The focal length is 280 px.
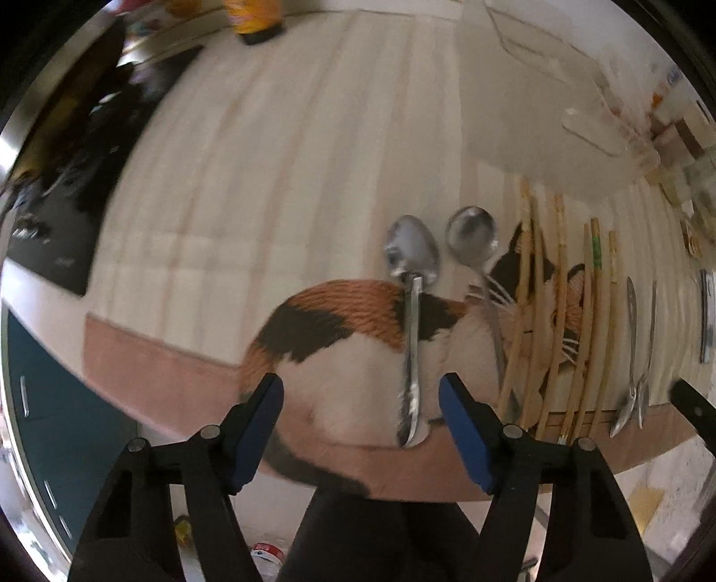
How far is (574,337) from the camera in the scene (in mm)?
164

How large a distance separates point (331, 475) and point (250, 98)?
1.093 ft

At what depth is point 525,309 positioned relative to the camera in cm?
16.7

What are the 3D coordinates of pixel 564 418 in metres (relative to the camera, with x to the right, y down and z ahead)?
(0.161, 0.090, 0.158)

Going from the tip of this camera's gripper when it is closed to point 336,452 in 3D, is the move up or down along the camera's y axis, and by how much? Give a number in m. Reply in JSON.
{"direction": "down", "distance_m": 0.065}

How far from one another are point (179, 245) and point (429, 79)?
0.27 meters

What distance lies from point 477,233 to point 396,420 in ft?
0.45

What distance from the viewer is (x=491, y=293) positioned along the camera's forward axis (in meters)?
0.17

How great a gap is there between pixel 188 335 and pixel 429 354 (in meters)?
0.17

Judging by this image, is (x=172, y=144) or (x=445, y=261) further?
(x=172, y=144)

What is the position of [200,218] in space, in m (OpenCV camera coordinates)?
(-0.128, -0.069, 0.186)

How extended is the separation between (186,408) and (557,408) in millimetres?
289

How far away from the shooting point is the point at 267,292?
17.8 cm

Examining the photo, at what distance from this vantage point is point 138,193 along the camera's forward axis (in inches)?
7.63

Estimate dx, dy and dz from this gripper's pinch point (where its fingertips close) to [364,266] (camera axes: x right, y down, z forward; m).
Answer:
(0.003, -0.059, 0.046)

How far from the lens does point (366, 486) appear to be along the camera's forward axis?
0.534ft

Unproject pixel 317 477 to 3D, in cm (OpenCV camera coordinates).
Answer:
(-3.0, 12.2, 16.5)

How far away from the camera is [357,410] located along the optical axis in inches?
6.60

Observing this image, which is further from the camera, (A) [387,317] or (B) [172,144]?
(B) [172,144]

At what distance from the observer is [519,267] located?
0.17m

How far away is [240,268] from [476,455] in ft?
0.58

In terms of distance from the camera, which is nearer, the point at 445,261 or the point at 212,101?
the point at 445,261

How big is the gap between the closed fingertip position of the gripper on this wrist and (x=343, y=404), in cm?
4.9

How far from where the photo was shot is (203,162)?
0.19 metres

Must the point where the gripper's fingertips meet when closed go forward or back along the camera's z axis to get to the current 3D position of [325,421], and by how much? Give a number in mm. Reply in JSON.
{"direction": "forward", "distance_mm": 37}
